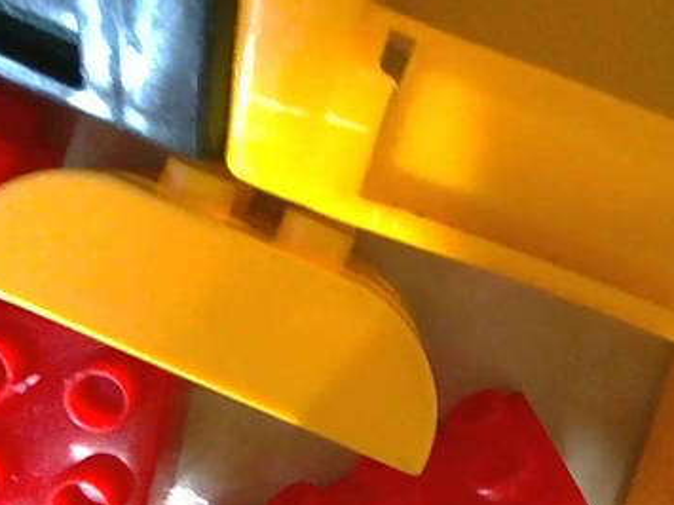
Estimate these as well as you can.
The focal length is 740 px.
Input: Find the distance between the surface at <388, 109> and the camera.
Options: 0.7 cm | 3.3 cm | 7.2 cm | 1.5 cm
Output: 7.2 cm
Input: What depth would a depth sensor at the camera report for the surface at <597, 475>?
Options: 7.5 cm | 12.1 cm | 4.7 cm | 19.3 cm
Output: 12.1 cm
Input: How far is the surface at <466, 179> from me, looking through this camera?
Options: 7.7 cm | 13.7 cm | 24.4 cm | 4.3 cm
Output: 7.7 cm
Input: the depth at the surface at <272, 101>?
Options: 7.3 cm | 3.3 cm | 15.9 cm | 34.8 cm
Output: 7.3 cm
